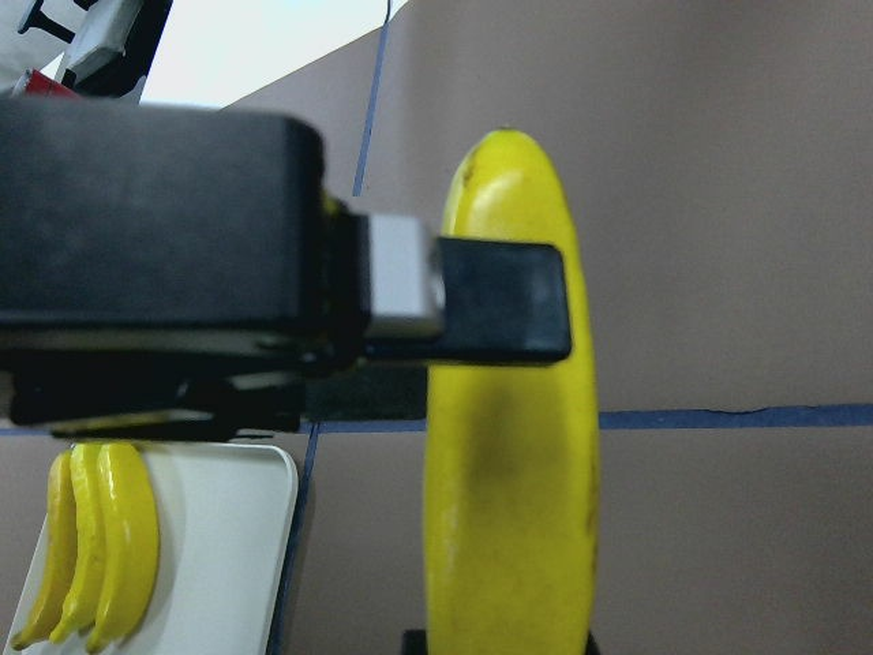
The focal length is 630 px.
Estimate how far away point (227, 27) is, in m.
1.042
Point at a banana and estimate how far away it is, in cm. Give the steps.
Pixel: (510, 456)
Endpoints: (428, 392), (595, 392)
Span in pixels = 595 - 428 = 167 px
True span ≈ 3.4 cm
Depth = focal length * true span / span in pixels = 630 * 3.4 / 167 = 12.8 cm
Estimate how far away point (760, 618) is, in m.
0.277
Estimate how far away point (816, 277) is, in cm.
31.0
